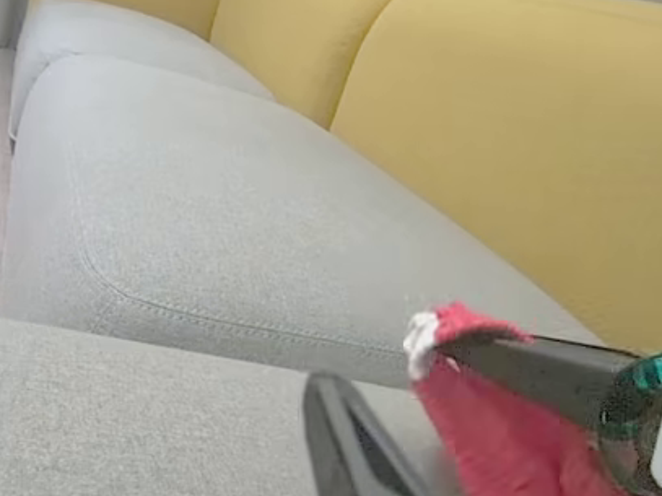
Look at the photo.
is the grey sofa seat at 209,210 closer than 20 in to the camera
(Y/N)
N

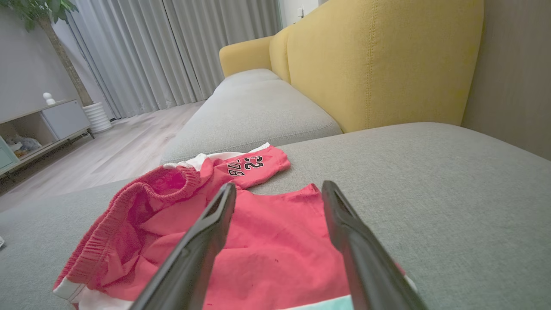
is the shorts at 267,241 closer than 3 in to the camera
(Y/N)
N

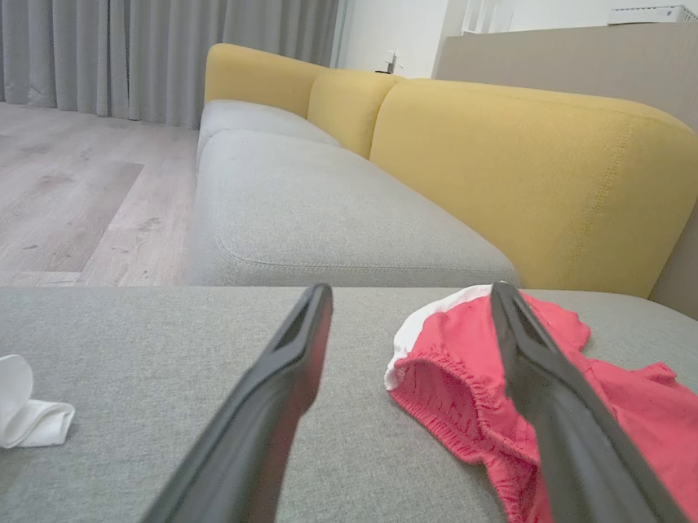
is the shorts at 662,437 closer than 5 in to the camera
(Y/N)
N

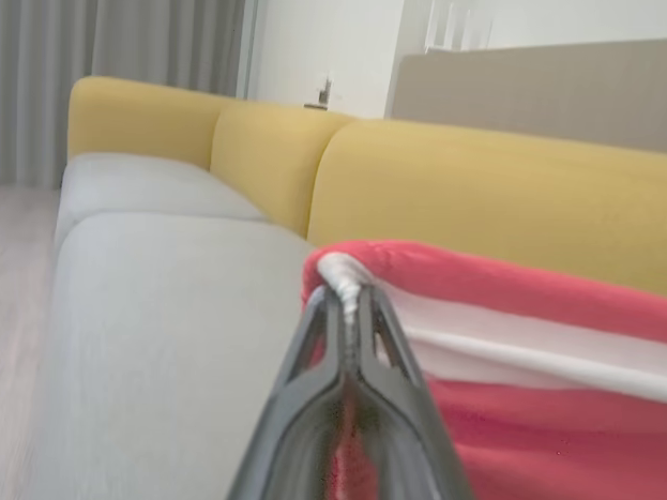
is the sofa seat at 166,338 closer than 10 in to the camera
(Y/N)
N

